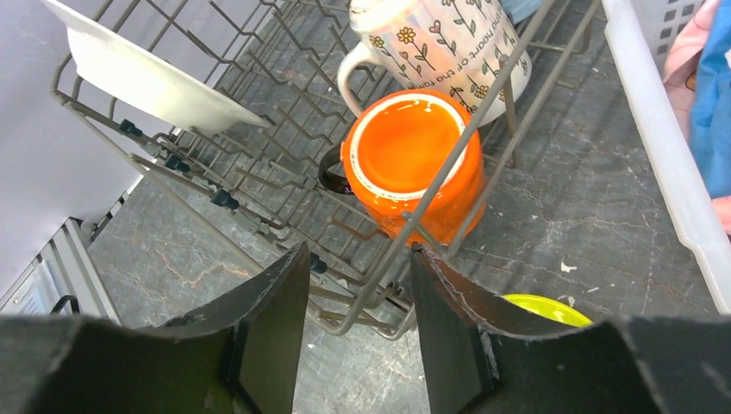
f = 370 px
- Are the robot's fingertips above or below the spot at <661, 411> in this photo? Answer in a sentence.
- In the photo, the robot's fingertips are above the spot at <661, 411>.
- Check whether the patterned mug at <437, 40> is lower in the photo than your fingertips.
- No.
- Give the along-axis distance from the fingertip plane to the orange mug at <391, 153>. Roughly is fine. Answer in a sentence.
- The remaining forward travel before the fingers are even with the orange mug at <391, 153> is 85 millimeters.
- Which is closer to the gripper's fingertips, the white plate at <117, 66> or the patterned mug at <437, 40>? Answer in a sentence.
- Of the patterned mug at <437, 40> and the white plate, the fingertips are closer to the patterned mug.
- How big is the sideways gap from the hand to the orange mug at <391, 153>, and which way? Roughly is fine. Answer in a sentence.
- Measured left/right from the fingertips, the orange mug at <391, 153> sits 18 millimeters right.
